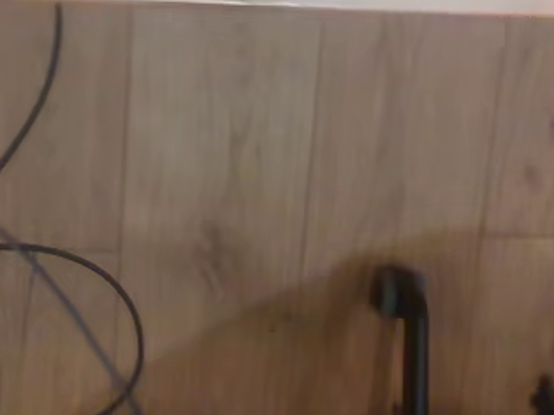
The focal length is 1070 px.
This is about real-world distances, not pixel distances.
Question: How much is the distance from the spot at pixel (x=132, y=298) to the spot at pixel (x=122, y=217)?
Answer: Roughly 0.096 m

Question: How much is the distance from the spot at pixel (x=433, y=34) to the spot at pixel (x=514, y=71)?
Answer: Roughly 0.100 m

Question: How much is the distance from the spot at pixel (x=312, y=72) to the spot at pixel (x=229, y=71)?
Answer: Roughly 0.087 m

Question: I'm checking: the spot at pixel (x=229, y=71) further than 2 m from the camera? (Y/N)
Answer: N

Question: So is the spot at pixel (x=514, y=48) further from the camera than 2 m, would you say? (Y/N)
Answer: N

